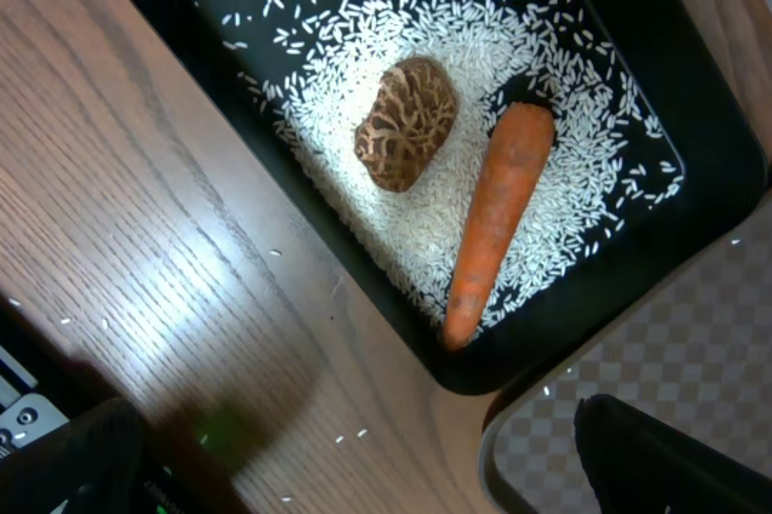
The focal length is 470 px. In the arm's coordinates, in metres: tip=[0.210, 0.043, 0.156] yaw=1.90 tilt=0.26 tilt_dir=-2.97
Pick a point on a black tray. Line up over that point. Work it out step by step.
Black tray: at (649, 29)
Where the gripper would land: (345, 260)
Error right in the picture ≈ 0.142 m
Error up in the picture ≈ 0.116 m
Picture right, in the arm's axes = (cos(yaw), sin(yaw)) = (cos(1.90), sin(1.90)) = (-0.323, 0.946)
Picture up, in the arm's axes = (-sin(yaw), cos(yaw)) = (-0.946, -0.323)
Move = error right · picture right + error up · picture up = 0.142 · (-0.323, 0.946) + 0.116 · (-0.946, -0.323) = (-0.156, 0.097) m
New position = tip + move = (0.210, 0.043) + (-0.156, 0.097) = (0.054, 0.140) m
Distance to move = √((-0.156)² + 0.097²) = 0.184 m
Lined up already (within 0.02 m)? 0.184 ≥ 0.02, so no
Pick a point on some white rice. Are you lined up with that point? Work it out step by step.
White rice: at (493, 43)
Where the gripper would land: (345, 260)
Error right in the picture ≈ 0.075 m
Error up in the picture ≈ 0.113 m
Picture right, in the arm's axes = (cos(yaw), sin(yaw)) = (cos(1.90), sin(1.90)) = (-0.323, 0.946)
Picture up, in the arm's axes = (-sin(yaw), cos(yaw)) = (-0.946, -0.323)
Move = error right · picture right + error up · picture up = 0.075 · (-0.323, 0.946) + 0.113 · (-0.946, -0.323) = (-0.131, 0.034) m
New position = tip + move = (0.210, 0.043) + (-0.131, 0.034) = (0.079, 0.077) m
Distance to move = √((-0.131)² + 0.034²) = 0.135 m
Lined up (within 0.02 m)? 0.135 ≥ 0.02, so no
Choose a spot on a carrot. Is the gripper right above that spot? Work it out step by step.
Carrot: at (522, 136)
Where the gripper would land: (345, 260)
Error right in the picture ≈ 0.083 m
Error up in the picture ≈ 0.066 m
Picture right, in the arm's axes = (cos(yaw), sin(yaw)) = (cos(1.90), sin(1.90)) = (-0.323, 0.946)
Picture up, in the arm's axes = (-sin(yaw), cos(yaw)) = (-0.946, -0.323)
Move = error right · picture right + error up · picture up = 0.083 · (-0.323, 0.946) + 0.066 · (-0.946, -0.323) = (-0.089, 0.057) m
New position = tip + move = (0.210, 0.043) + (-0.089, 0.057) = (0.121, 0.100) m
Distance to move = √((-0.089)² + 0.057²) = 0.106 m
Lined up (within 0.02 m)? 0.106 ≥ 0.02, so no
